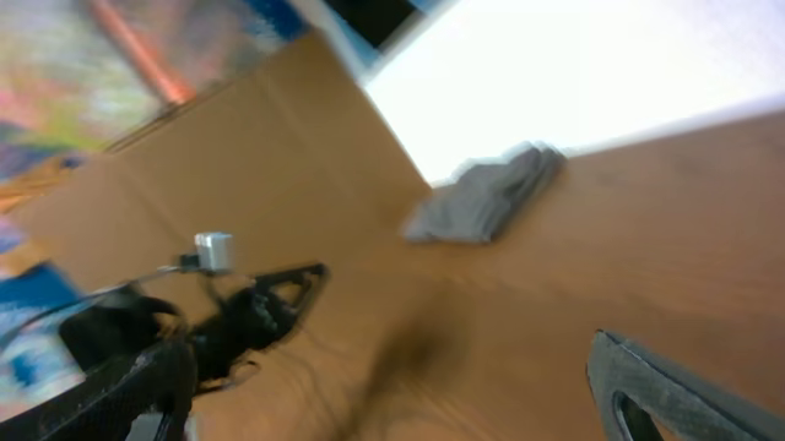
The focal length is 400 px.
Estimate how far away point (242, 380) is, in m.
0.827
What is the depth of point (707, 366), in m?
0.276
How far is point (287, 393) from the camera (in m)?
0.647
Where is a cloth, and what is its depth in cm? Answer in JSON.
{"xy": [467, 213], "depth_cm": 73.6}
